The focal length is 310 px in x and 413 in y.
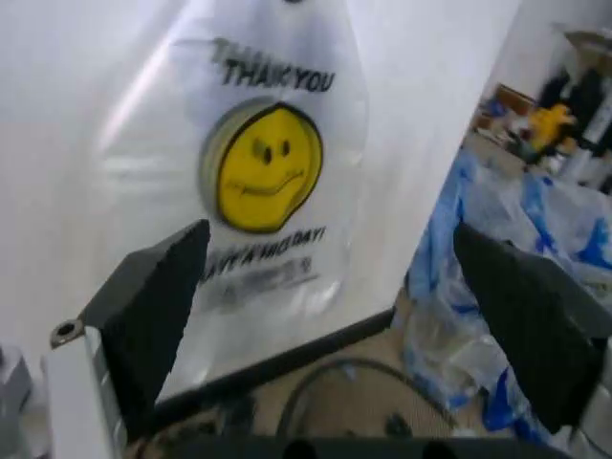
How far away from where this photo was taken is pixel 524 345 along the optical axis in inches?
3.59

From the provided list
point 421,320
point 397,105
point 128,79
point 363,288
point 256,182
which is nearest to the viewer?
point 128,79

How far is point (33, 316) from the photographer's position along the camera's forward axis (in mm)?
314

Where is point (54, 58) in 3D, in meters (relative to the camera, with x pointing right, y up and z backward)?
(-0.197, 0.101, -0.240)

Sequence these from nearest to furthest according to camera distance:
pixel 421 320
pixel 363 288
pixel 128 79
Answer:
1. pixel 128 79
2. pixel 363 288
3. pixel 421 320

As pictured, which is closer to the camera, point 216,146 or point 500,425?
point 216,146

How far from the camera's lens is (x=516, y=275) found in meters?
0.093

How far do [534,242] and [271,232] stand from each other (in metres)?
0.795

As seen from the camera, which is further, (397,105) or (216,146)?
(397,105)

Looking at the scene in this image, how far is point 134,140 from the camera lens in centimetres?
25.5

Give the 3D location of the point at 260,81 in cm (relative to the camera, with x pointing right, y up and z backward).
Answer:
(-4.4, 10.9, -30.2)

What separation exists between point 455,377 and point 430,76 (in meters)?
0.530

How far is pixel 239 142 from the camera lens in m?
0.305

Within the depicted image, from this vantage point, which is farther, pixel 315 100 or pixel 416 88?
pixel 416 88

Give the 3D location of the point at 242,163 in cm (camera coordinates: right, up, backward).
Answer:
(-6.4, 5.1, -31.6)

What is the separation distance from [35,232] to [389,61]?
44.2 cm

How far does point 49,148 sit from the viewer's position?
26.3cm

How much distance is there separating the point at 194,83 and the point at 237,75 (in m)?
0.039

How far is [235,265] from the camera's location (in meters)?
0.362

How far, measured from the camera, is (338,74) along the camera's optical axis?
0.370 metres

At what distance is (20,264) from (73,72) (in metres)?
0.148

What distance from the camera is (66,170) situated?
10.89 inches

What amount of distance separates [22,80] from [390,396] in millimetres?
726
